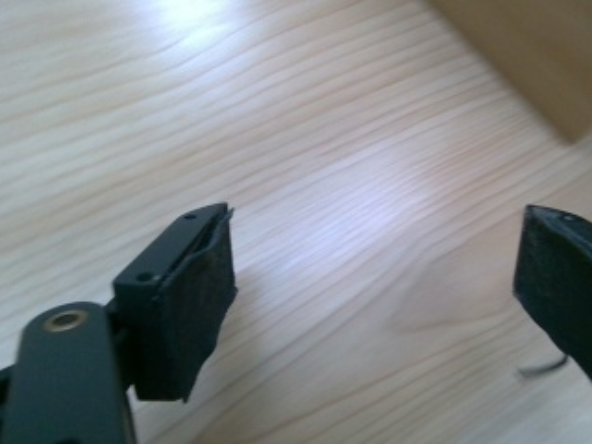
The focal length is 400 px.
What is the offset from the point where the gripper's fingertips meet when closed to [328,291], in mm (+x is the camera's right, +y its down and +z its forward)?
(-11, 13, 6)

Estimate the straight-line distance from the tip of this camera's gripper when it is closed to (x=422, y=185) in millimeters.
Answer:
36

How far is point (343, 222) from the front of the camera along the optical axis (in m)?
0.127

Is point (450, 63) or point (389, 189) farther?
point (450, 63)

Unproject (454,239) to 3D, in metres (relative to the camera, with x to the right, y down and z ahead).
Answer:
(0.051, 0.006, 0.124)

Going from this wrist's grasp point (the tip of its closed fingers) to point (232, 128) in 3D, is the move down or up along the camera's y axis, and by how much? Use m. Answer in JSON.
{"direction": "up", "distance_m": 0.040}

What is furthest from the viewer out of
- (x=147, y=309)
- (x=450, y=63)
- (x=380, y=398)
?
(x=450, y=63)

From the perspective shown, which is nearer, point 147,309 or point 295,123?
point 147,309

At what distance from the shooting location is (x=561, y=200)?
130mm

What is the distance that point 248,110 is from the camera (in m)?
0.144

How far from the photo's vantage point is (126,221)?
0.127m

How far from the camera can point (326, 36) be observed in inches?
6.29

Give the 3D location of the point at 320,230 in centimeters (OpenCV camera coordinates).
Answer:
(0.8, 0.3, 12.6)

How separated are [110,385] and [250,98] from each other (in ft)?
0.372

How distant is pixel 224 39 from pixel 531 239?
131 millimetres

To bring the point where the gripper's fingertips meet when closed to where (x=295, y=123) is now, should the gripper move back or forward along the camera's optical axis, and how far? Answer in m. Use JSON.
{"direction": "forward", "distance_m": 0.030}

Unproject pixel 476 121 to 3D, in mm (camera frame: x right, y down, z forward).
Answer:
(67, -38, 144)

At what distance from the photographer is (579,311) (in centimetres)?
7.0

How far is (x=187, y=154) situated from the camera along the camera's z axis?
0.137 meters

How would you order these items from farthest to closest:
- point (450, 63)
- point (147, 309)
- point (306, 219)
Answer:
point (450, 63), point (306, 219), point (147, 309)

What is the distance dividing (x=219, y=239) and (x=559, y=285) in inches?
2.76

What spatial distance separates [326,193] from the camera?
131 mm

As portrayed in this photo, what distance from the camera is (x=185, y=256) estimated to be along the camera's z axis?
75mm

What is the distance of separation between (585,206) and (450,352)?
0.073 meters

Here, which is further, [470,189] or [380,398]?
[470,189]

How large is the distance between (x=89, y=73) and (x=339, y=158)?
3.72 inches

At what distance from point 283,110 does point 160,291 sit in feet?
0.312
